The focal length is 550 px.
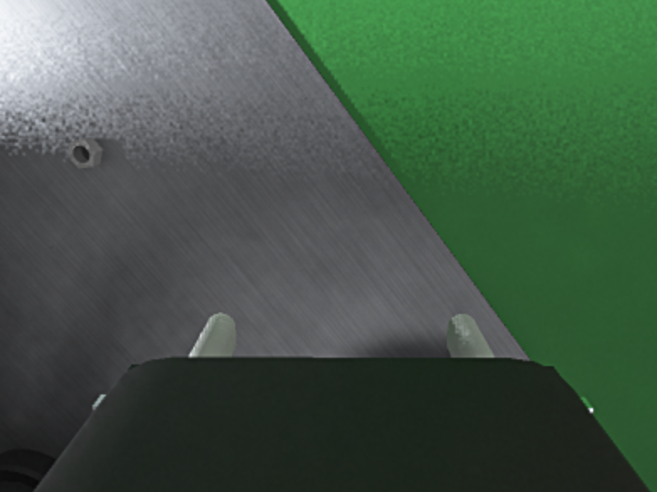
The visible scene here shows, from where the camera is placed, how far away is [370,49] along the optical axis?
288 mm

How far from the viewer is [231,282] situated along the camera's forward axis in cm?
35.0

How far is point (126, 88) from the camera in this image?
1.033ft

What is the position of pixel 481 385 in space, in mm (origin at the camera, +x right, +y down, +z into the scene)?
(30, 27, 107)

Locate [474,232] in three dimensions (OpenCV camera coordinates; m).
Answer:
(0.084, -0.008, 0.315)

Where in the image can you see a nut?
(79, 157)

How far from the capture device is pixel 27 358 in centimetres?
40.3

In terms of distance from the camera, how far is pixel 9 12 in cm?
31.0

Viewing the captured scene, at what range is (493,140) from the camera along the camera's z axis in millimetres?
294

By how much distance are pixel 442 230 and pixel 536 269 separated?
59 millimetres

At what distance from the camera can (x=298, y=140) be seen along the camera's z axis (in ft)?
1.01

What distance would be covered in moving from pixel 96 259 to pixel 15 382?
13.4cm

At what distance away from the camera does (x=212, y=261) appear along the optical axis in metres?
0.35
